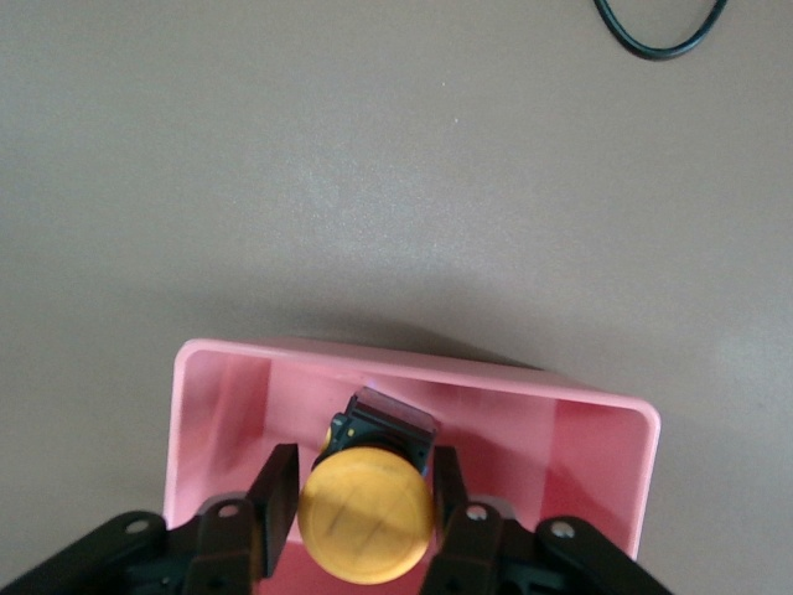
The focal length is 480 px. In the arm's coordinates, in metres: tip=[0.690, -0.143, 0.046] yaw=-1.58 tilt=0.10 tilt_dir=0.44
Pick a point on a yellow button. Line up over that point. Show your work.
Yellow button: at (368, 513)
Where the gripper would land: (368, 474)
Gap right in the picture: about 0.004 m
Gap up in the picture: about 0.002 m
Picture right, in the arm's axes = (cos(yaw), sin(yaw)) = (cos(-1.58), sin(-1.58)) = (-0.009, -1.000)
Picture up, in the arm's axes = (-sin(yaw), cos(yaw)) = (1.000, -0.009)
Move = gap right * picture right + gap up * picture up = 0.004 * (-0.009, -1.000) + 0.002 * (1.000, -0.009) = (0.002, -0.004) m
Goal = tip + move = (0.690, -0.143) + (0.002, -0.004) = (0.692, -0.147) m
Length of the move = sqrt(0.002^2 + (-0.004)^2) = 0.004 m
Already lined up (within 0.02 m)? 0.004 < 0.02, so yes
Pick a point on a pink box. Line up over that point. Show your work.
Pink box: at (620, 460)
Where the gripper would land: (368, 474)
Gap right in the picture: about 0.083 m
Gap up in the picture: about 0.007 m
Picture right, in the arm's axes = (cos(yaw), sin(yaw)) = (cos(-1.58), sin(-1.58)) = (-0.009, -1.000)
Picture up, in the arm's axes = (-sin(yaw), cos(yaw)) = (1.000, -0.009)
Move = gap right * picture right + gap up * picture up = 0.083 * (-0.009, -1.000) + 0.007 * (1.000, -0.009) = (0.006, -0.083) m
Goal = tip + move = (0.690, -0.143) + (0.006, -0.083) = (0.696, -0.226) m
Length of the move = sqrt(0.006^2 + (-0.083)^2) = 0.083 m
Already lined up (within 0.02 m)? 0.083 >= 0.02, so no
